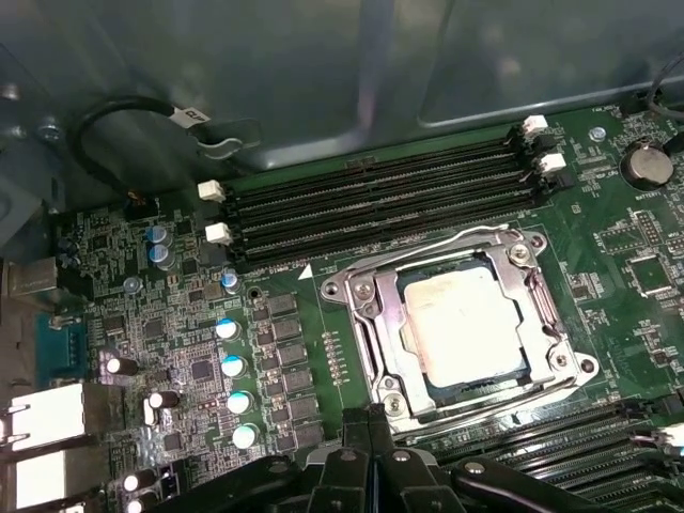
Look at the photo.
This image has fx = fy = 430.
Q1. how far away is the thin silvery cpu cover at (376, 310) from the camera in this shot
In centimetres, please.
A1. 17.4 cm

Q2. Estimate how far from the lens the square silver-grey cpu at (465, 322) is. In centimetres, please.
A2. 16.9 cm

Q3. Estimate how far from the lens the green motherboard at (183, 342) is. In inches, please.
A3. 6.8 in

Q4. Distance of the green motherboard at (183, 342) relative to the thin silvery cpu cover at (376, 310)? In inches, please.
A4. 3.2 in

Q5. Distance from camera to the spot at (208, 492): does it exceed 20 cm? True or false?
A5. false

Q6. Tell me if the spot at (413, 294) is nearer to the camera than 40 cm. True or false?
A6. true

